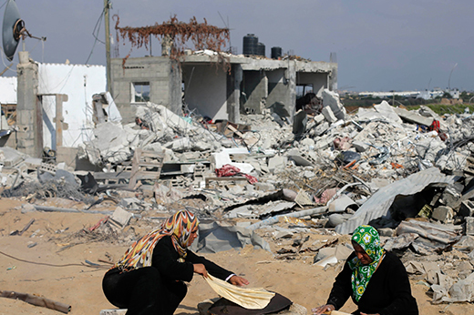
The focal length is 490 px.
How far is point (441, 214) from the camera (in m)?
8.40
